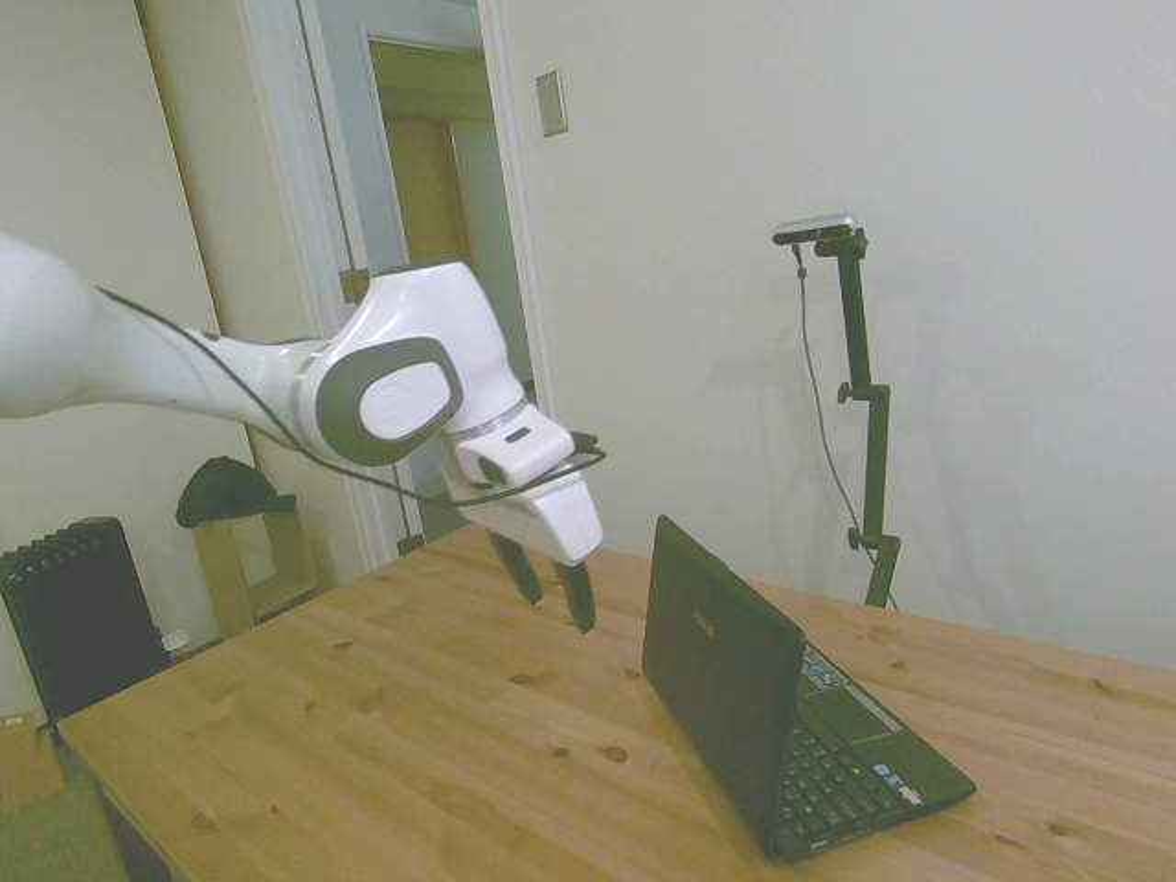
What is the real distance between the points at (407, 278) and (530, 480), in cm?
17.6
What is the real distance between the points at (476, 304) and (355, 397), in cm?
12.6
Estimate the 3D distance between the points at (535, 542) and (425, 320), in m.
0.21
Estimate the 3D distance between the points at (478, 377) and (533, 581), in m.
0.25
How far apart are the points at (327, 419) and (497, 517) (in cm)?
20.5
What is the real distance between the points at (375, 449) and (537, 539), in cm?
16.5
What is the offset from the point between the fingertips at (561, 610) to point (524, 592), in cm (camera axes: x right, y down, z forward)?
-3.7, -1.3, 2.1
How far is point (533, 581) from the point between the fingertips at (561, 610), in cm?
4.5
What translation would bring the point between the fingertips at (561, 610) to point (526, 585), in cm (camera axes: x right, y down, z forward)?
-3.5, -2.1, 2.1
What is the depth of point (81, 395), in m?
0.44
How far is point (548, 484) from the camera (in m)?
0.56
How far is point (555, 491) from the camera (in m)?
0.56
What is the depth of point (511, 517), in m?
0.63
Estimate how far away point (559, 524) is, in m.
0.56
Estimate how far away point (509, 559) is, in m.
0.71
